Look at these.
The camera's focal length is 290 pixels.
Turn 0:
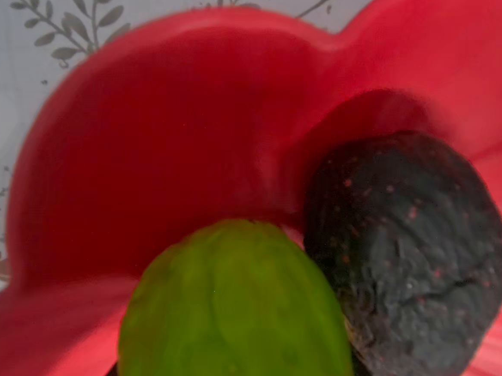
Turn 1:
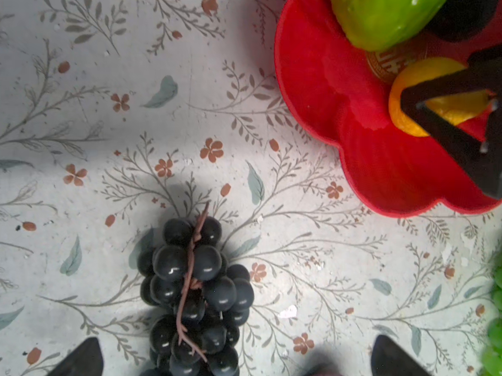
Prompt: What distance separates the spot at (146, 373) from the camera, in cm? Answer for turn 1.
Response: Around 17.4 cm.

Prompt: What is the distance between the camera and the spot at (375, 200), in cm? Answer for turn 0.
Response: About 8.0 cm from the camera.

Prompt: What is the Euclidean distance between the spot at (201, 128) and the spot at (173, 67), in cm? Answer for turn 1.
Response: About 4.3 cm apart.

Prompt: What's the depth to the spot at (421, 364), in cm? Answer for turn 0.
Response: The spot at (421, 364) sits about 8.7 cm away.

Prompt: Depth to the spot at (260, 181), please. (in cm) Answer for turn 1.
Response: The spot at (260, 181) sits about 22.2 cm away.

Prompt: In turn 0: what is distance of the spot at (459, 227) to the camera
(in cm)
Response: Maybe 7.8 cm.

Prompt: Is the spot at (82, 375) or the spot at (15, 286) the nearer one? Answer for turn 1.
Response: The closer one is the spot at (82, 375).

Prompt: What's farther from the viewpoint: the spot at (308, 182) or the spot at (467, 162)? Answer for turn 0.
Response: I'd go with the spot at (308, 182).

